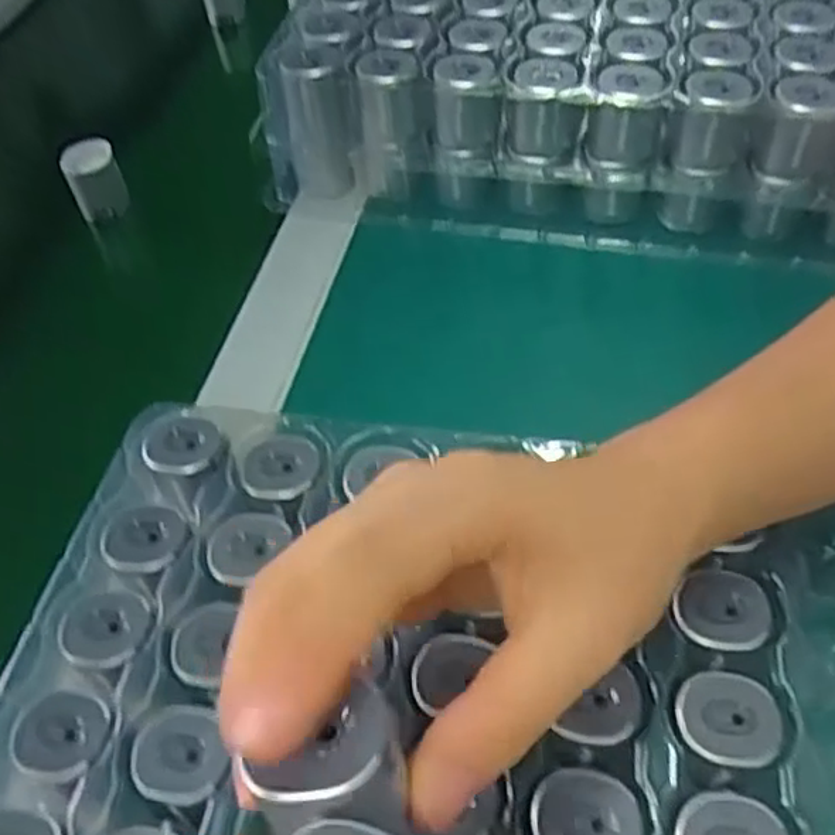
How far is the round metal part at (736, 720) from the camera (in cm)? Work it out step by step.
Endpoints: (675, 718), (783, 718)
Real size ≈ 3.2 cm
Size in the image = 783 - 675 = 108 px
Focal length ≈ 870 px
Distance = focal length · real size / size in the image = 870 · 3.2 / 108 = 25.8 cm
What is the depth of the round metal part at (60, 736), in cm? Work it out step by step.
Endpoints: (10, 736), (108, 736)
Real size ≈ 3.0 cm
Size in the image = 108 - 10 = 98 px
Distance = focal length · real size / size in the image = 870 · 3.0 / 98 = 26.6 cm
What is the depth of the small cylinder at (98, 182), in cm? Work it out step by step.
Endpoints: (79, 141), (109, 221)
Real size ≈ 4.9 cm
Size in the image = √((109 - 79)² + (221 - 141)²) = 85 px
Distance = focal length · real size / size in the image = 870 · 4.9 / 85 = 50.2 cm
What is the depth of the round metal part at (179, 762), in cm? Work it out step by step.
Endpoints: (179, 705), (179, 807)
Real size ≈ 3.1 cm
Size in the image = 807 - 705 = 102 px
Distance = focal length · real size / size in the image = 870 · 3.1 / 102 = 26.4 cm
